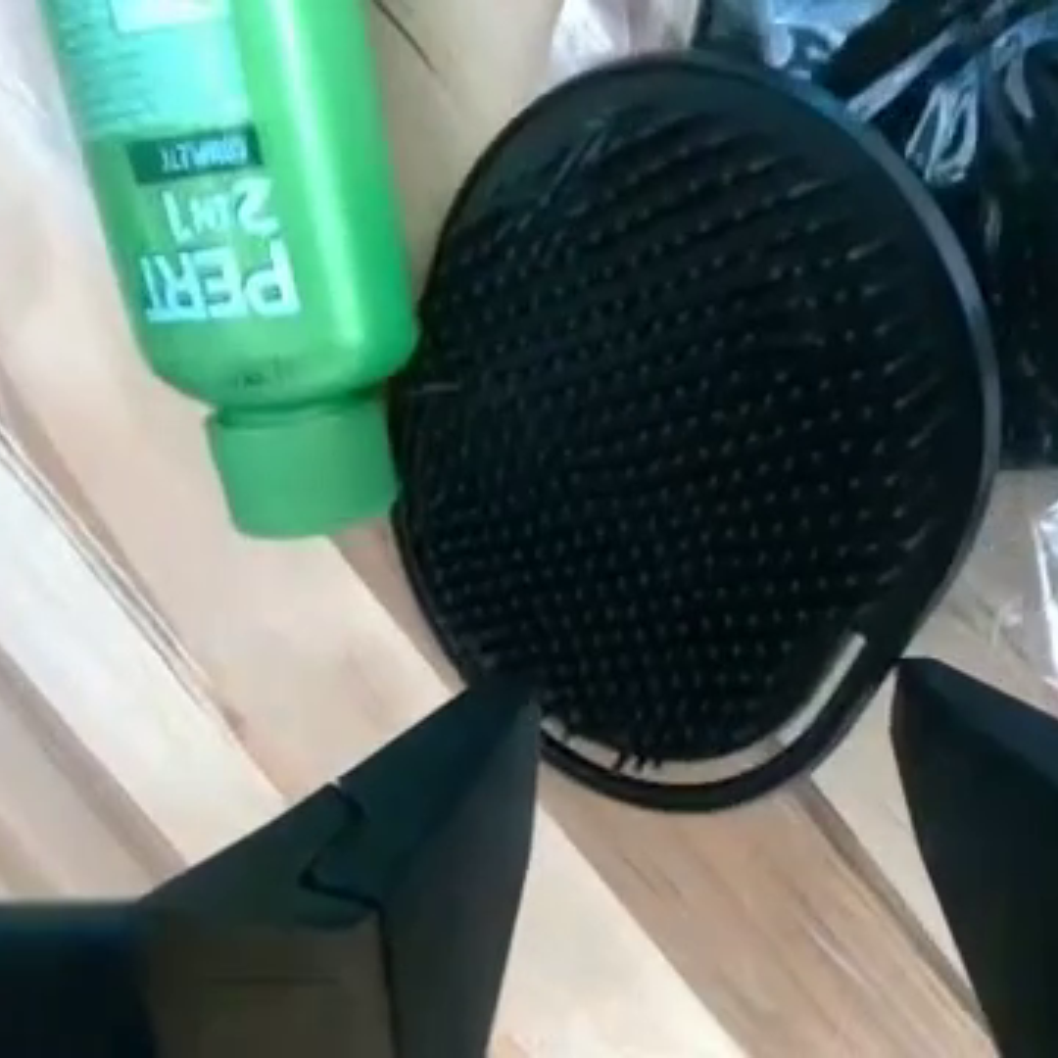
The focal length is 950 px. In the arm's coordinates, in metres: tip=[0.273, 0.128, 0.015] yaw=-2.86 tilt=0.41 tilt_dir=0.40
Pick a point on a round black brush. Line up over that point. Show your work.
Round black brush: at (695, 442)
Spot straight below the gripper: (739, 681)
Offset right in the image ≈ -0.008 m
Offset up in the image ≈ 0.027 m
Image right, in the arm's axes = (cos(yaw), sin(yaw)) = (cos(-2.86), sin(-2.86)) = (-0.961, -0.278)
Image up, in the arm's axes = (-sin(yaw), cos(yaw)) = (0.278, -0.961)
Move = offset right × image right + offset up × image up = -0.008 × (-0.961, -0.278) + 0.027 × (0.278, -0.961) = (0.015, -0.024) m
New position = tip + move = (0.273, 0.128) + (0.015, -0.024) = (0.288, 0.104) m
Distance to move = √(0.015² + (-0.024)²) = 0.028 m
Lined up to begin with (within 0.02 m)? 0.028 ≥ 0.02, so no
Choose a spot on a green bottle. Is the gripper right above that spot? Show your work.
Green bottle: at (257, 251)
Spot straight below the gripper: (739, 681)
Offset right in the image ≈ -0.055 m
Offset up in the image ≈ 0.047 m
Image right, in the arm's axes = (cos(yaw), sin(yaw)) = (cos(-2.86), sin(-2.86)) = (-0.961, -0.278)
Image up, in the arm's axes = (-sin(yaw), cos(yaw)) = (0.278, -0.961)
Move = offset right × image right + offset up × image up = -0.055 × (-0.961, -0.278) + 0.047 × (0.278, -0.961) = (0.066, -0.030) m
New position = tip + move = (0.273, 0.128) + (0.066, -0.030) = (0.339, 0.098) m
Distance to move = √(0.066² + (-0.030)²) = 0.072 m
Lined up (within 0.02 m)? 0.072 ≥ 0.02, so no
